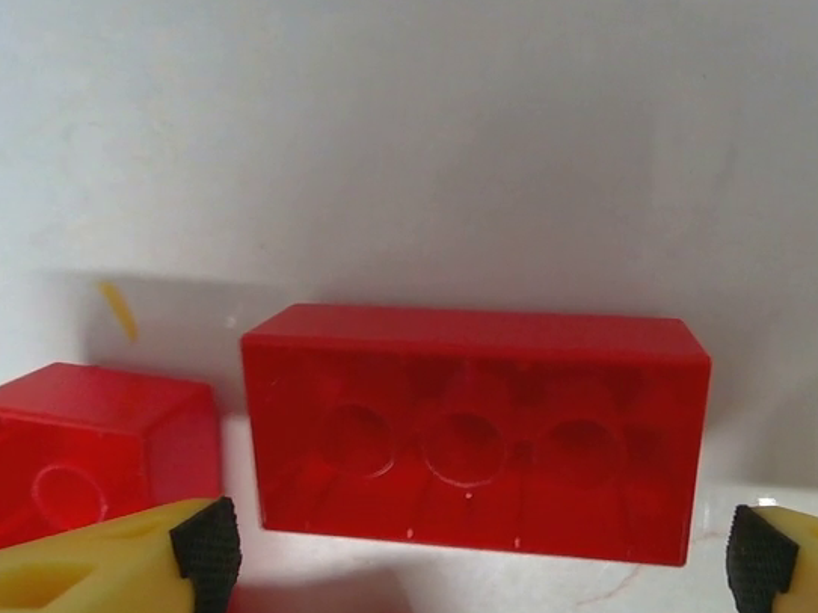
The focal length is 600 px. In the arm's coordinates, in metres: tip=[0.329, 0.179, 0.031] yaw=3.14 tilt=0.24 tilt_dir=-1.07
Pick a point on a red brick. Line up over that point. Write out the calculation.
Red brick: at (476, 432)
Going straight down, the gripper lands at: (484, 530)
Offset right in the picture ~ -0.001 m
Offset up in the picture ~ 0.018 m
Picture right, in the arm's axes = (cos(yaw), sin(yaw)) = (cos(3.14), sin(3.14)) = (-1.000, 0.002)
Picture up, in the arm's axes = (-sin(yaw), cos(yaw)) = (-0.002, -1.000)
Move = offset right * picture right + offset up * picture up = -0.001 * (-1.000, 0.002) + 0.018 * (-0.002, -1.000) = (0.001, -0.018) m
Goal = tip + move = (0.329, 0.179) + (0.001, -0.018) = (0.330, 0.161) m
Distance to move = sqrt(0.001**2 + (-0.018)**2) = 0.018 m
Lined up before the move (within 0.02 m)? 0.018 < 0.02, so yes
